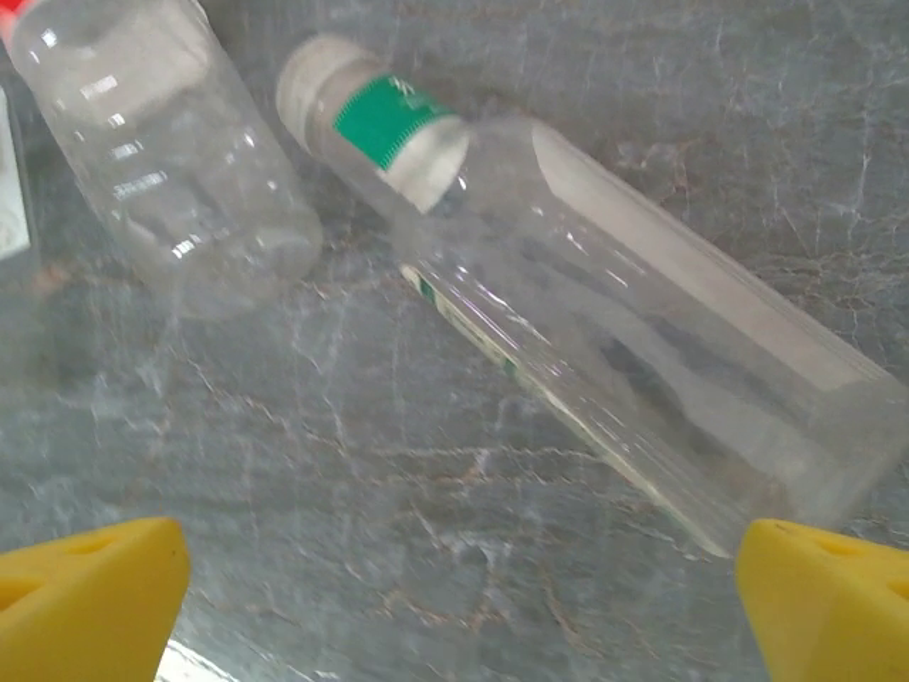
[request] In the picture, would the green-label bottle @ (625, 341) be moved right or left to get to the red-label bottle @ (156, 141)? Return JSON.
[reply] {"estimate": "left"}
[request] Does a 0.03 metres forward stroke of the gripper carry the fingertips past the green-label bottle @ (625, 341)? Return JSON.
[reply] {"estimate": false}
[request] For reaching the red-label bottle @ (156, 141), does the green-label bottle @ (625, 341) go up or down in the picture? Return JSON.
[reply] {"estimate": "up"}
